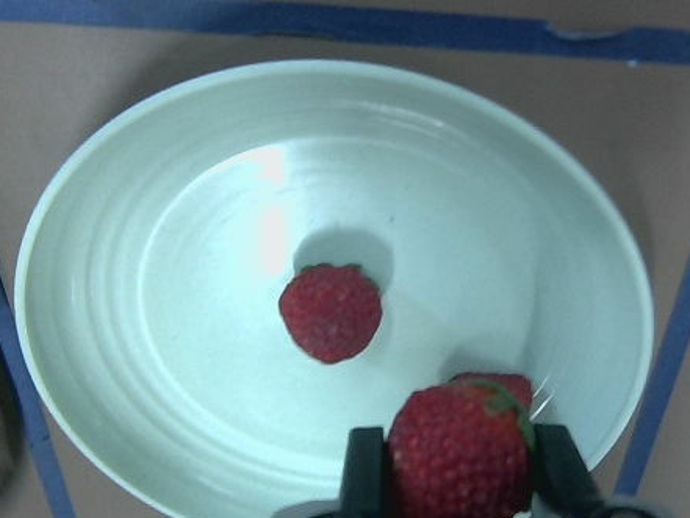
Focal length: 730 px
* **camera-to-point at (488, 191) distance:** 0.21 meters
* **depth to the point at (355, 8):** 0.20 meters
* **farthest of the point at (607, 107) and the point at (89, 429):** The point at (89, 429)
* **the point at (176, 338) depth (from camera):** 0.25 meters
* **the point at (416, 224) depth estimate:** 0.22 meters
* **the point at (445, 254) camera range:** 0.23 meters
